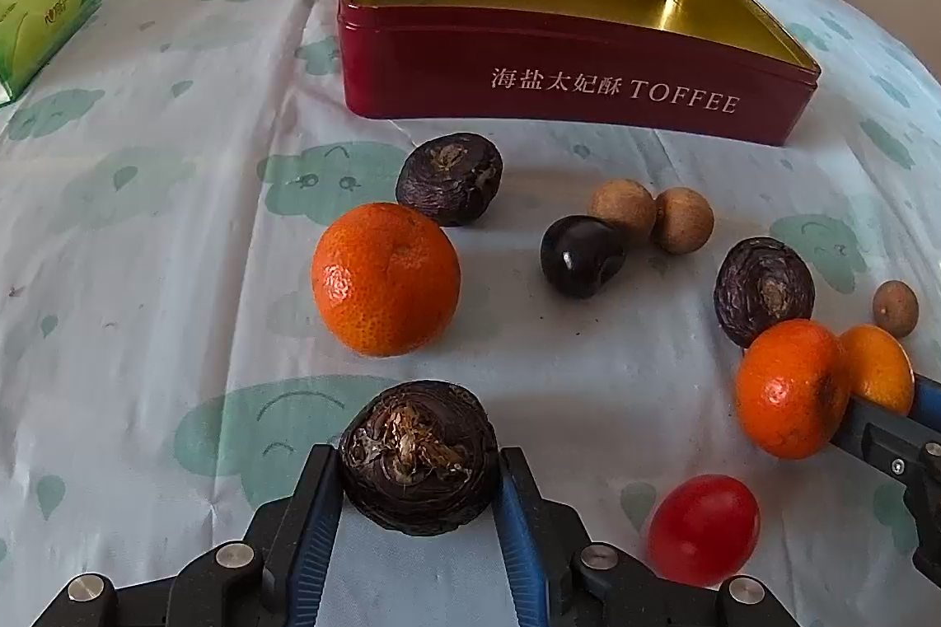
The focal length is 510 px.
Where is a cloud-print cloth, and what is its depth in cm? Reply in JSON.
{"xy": [43, 351], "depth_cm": 14.3}
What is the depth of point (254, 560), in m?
0.073
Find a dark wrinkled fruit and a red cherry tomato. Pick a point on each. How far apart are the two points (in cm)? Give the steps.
Dark wrinkled fruit: pixel (419, 455), depth ~ 10.4 cm
Red cherry tomato: pixel (707, 522), depth ~ 9.9 cm
Offset across the image ~ 7.0 cm
Depth offset = 10.4 - 9.9 = 0.5 cm
Straight-line distance = sqrt(offset across the image**2 + depth offset**2) = sqrt(7.0**2 + 0.5**2) = 7.0 cm
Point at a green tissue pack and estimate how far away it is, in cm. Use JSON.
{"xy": [39, 12], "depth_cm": 21.6}
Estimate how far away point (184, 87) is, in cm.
21.3
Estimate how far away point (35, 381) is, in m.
0.138
